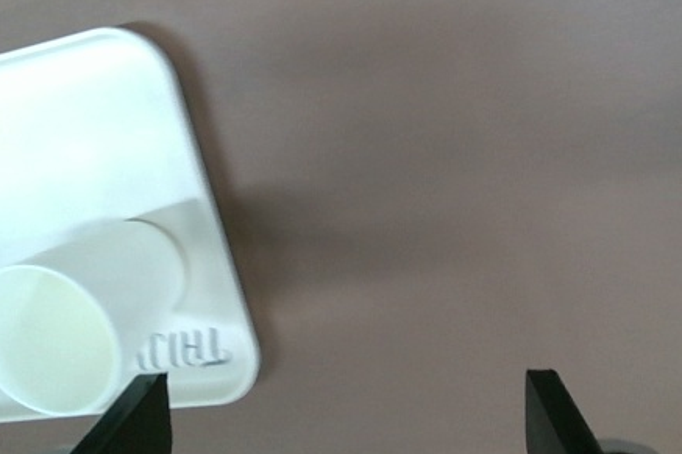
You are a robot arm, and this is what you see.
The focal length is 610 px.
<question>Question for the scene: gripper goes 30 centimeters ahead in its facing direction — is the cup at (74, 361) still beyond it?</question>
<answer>No.</answer>
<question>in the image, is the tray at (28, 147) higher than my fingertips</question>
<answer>Yes.</answer>
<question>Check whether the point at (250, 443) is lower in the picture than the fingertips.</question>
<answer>Yes.</answer>
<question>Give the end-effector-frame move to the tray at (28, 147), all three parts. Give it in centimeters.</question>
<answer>Left: 18.9 centimeters, up: 4.7 centimeters, forward: 18.1 centimeters.</answer>
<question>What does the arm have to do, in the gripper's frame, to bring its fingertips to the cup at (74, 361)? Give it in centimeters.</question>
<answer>Left: 13.8 centimeters, down: 5.0 centimeters, forward: 12.0 centimeters.</answer>
